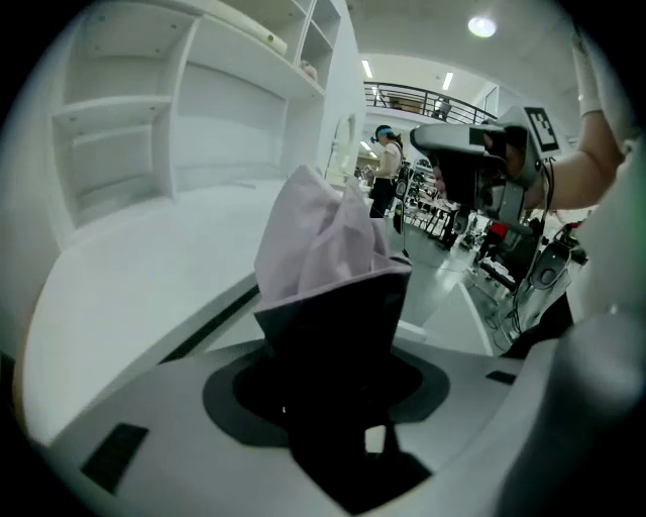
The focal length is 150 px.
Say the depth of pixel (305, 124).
about 26.5 inches
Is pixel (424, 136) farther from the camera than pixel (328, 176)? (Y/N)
N
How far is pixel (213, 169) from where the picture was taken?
about 19.4 inches
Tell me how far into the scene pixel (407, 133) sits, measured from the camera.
about 118.1 inches
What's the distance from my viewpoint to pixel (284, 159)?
about 31.8 inches
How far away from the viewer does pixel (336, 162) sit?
about 58.3 inches
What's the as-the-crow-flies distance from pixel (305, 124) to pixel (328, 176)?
about 31.5 inches
